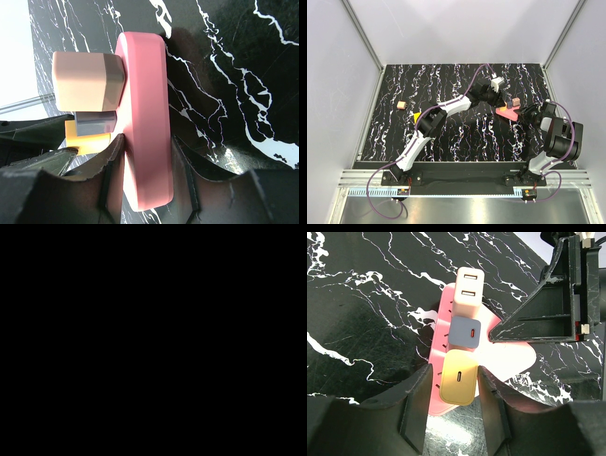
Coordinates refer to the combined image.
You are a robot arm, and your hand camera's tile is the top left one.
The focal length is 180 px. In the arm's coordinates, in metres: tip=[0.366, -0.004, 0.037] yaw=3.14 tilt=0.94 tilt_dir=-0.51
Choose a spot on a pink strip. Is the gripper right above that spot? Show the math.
Pink strip: at (145, 116)
Spot straight below the gripper: (175, 125)
Offset right in the picture ≈ 0.009 m (measured in the arm's xy plane; from this camera angle, the point appears left of the landing spot)
Offset up in the picture ≈ 0.026 m
Picture right, in the arm's axes = (cos(yaw), sin(yaw)) = (cos(3.14), sin(3.14)) = (-1.000, 0.002)
Picture up, in the arm's axes = (-sin(yaw), cos(yaw)) = (-0.002, -1.000)
Move = offset right × picture right + offset up × picture up = 0.009 × (-1.000, 0.002) + 0.026 × (-0.002, -1.000) = (-0.009, -0.026) m
Goal = tip + move = (0.366, -0.004) + (-0.009, -0.026) = (0.357, -0.030) m
Length of the move = √((-0.009)² + (-0.026)²) = 0.028 m
Lined up (within 0.02 m)? 0.028 ≥ 0.02, so no
